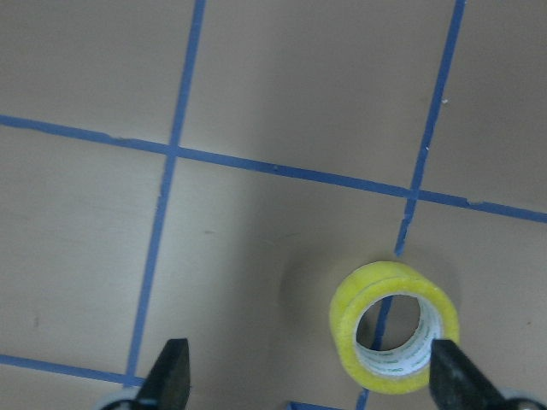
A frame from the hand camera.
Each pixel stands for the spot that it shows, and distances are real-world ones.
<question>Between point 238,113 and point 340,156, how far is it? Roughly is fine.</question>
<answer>Roughly 4 in in a straight line.</answer>
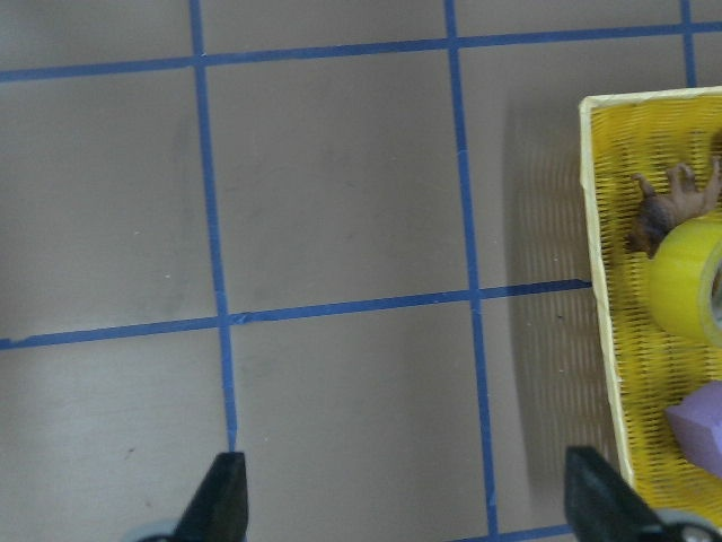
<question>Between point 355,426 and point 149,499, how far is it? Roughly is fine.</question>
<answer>Roughly 8 in in a straight line.</answer>
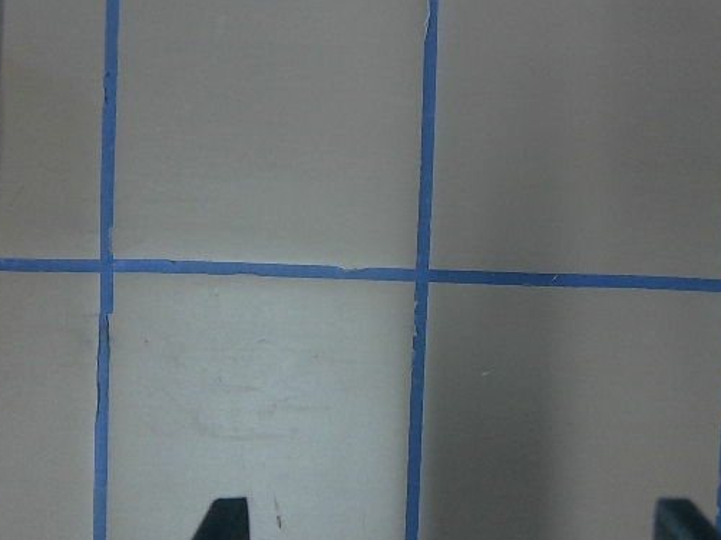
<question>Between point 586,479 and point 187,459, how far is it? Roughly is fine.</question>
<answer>Roughly 12 in in a straight line.</answer>
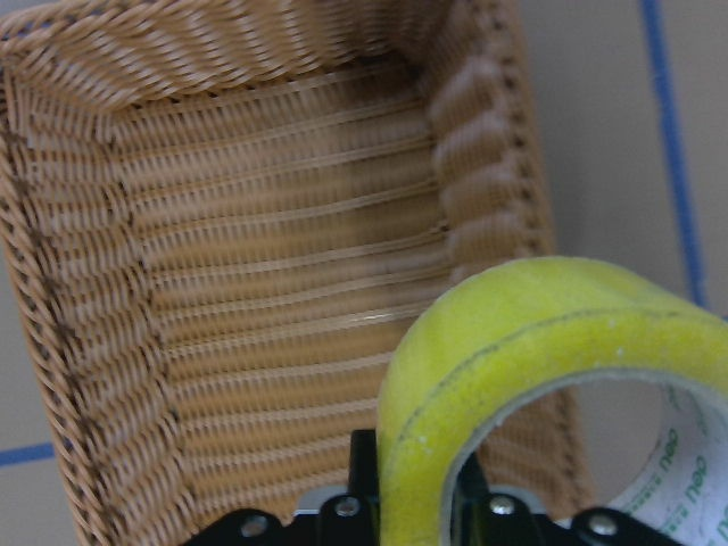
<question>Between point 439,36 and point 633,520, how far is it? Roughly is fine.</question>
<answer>Roughly 9 in in a straight line.</answer>
